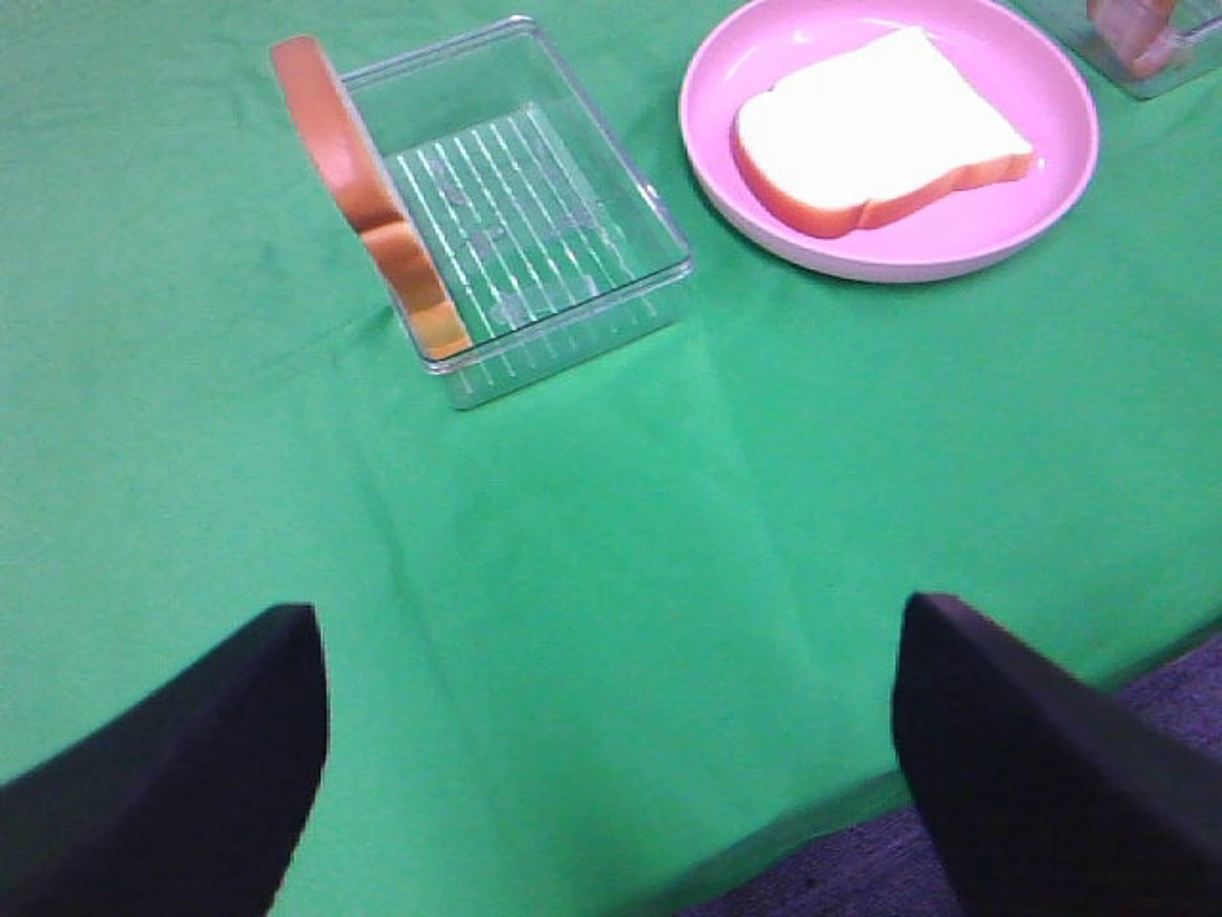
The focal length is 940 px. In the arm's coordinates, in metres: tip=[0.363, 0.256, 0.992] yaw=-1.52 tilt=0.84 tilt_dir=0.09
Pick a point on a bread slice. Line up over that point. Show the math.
Bread slice: pixel (871, 132)
Spot straight below the gripper: (623, 824)
Offset right in the image ≈ 0.130 m
Offset up in the image ≈ 0.328 m
Image right, in the arm's axes = (cos(yaw), sin(yaw)) = (cos(-1.52), sin(-1.52)) = (0.051, -0.999)
Image up, in the arm's axes = (-sin(yaw), cos(yaw)) = (0.999, 0.051)
Move = offset right * image right + offset up * image up = 0.130 * (0.051, -0.999) + 0.328 * (0.999, 0.051) = (0.334, -0.113) m
Goal = tip + move = (0.363, 0.256) + (0.334, -0.113) = (0.697, 0.143) m
Distance to move = sqrt(0.334^2 + (-0.113)^2) = 0.353 m
Lined up before moving (within 0.02 m)? 0.353 >= 0.02, so no
